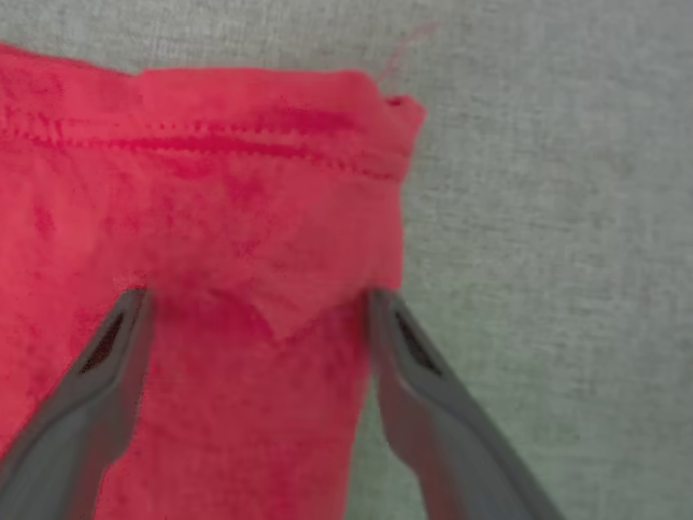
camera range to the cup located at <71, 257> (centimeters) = No cup in view
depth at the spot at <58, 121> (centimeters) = 11
